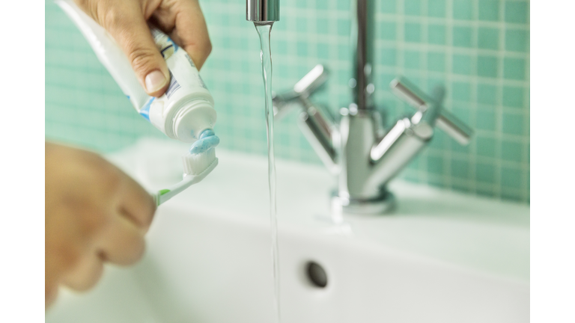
Q1. Give me the depth of the faucet base at x=361, y=205.
A: 0.70 m B: 1.08 m
A1. A

Q2. So which is further, the toothbrush at x=189, y=173 or the cross-shaped tap handle at x=432, y=109?
A: the cross-shaped tap handle B: the toothbrush
A2. A

Q3. Measure longest side of the faucet base at x=361, y=205. A rough figure will do.
A3. 0.05 m

